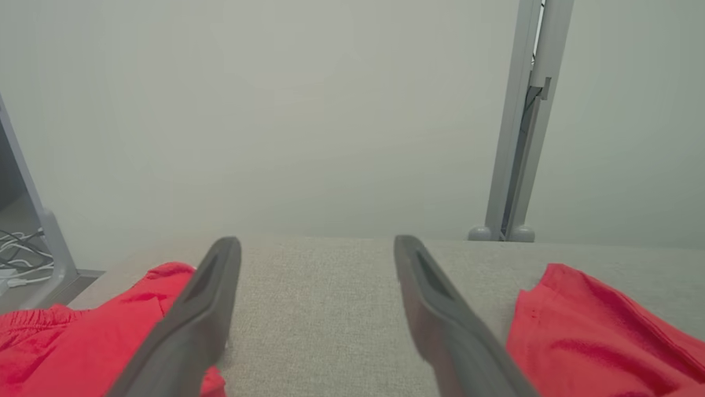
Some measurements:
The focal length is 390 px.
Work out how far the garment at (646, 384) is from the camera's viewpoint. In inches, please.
9.0 in

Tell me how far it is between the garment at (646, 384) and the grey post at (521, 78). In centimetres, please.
48.3 cm

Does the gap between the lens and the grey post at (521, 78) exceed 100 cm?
no

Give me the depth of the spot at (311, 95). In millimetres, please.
641 mm

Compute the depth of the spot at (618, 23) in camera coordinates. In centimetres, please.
55.9 cm

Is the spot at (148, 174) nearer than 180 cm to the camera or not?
yes

